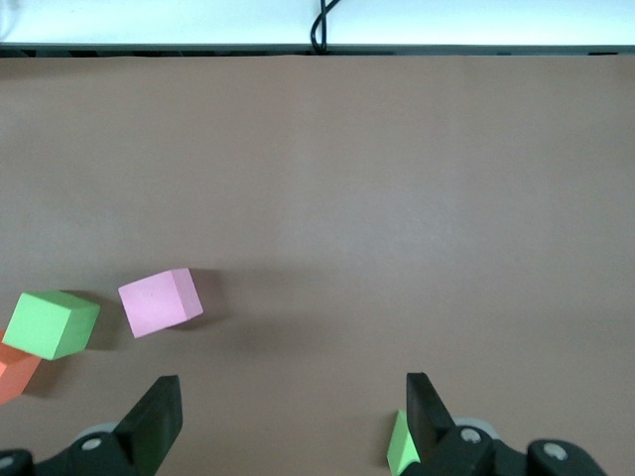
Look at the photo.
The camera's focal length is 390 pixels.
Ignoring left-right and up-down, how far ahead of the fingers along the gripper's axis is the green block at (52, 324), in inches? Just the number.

10.0

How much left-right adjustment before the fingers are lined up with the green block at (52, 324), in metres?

0.284 left

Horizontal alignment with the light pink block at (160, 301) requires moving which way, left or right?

left

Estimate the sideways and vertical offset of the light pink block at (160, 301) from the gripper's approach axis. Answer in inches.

6.4 left, 1.5 down

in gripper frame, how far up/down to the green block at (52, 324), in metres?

0.064 down

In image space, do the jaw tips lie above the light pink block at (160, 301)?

No.

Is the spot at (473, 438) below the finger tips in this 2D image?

Yes.

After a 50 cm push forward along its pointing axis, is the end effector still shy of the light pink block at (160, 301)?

No.

